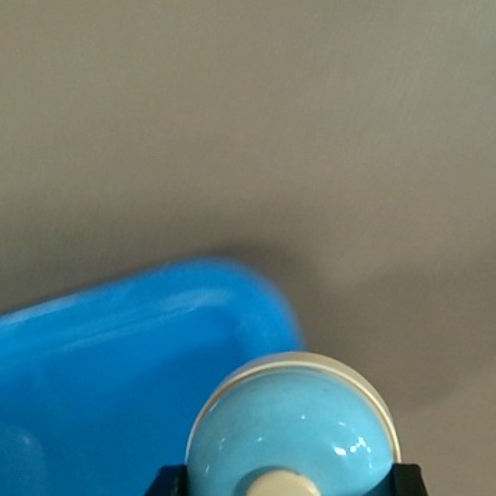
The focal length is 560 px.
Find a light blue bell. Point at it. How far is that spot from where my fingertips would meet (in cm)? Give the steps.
Where the fingertips would meet: at (288, 489), depth ≈ 16.4 cm
Light blue bell: at (293, 445), depth ≈ 13.5 cm
Ahead = object depth - fingertip depth = 13.5 - 16.4 = -2.9 cm
Right of the fingertips ≈ 0.3 cm
Down from the fingertips ≈ -2.1 cm
Distance = √(ahead² + right² + down²) = √((-2.9)² + 0.3² + (-2.1)²) = 3.6 cm
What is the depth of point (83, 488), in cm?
25.6
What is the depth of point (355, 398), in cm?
15.0
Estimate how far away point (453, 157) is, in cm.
23.1
